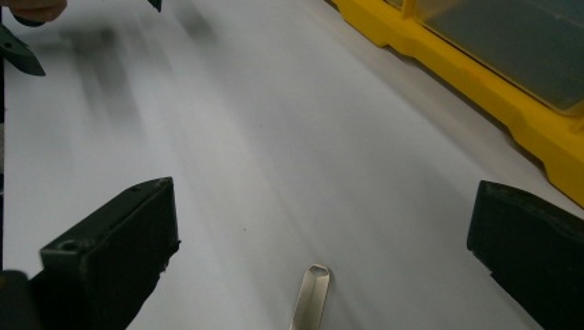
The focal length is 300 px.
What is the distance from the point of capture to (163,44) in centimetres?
27.3

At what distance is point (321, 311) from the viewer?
13.7cm

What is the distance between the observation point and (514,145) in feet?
0.562

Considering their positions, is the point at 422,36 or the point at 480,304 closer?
the point at 480,304

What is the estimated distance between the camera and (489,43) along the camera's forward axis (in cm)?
16.4

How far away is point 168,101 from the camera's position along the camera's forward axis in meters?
0.231

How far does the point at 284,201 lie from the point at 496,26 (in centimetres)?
14.7

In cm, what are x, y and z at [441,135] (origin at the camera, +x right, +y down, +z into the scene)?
(9.1, -1.8, 18.2)

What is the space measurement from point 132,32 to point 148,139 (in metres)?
0.146

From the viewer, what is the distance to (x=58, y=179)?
202 millimetres

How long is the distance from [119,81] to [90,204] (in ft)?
0.378

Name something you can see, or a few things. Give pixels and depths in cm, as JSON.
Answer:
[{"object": "thin metal strip", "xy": [311, 296], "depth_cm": 14.0}]

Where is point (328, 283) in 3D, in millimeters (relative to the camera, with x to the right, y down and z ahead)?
(18, 58, 144)

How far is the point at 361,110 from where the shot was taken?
0.658ft

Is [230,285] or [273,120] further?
[273,120]

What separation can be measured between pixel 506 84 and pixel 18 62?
27.3 cm

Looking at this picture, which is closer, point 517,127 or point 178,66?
point 517,127

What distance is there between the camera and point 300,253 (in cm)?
15.4
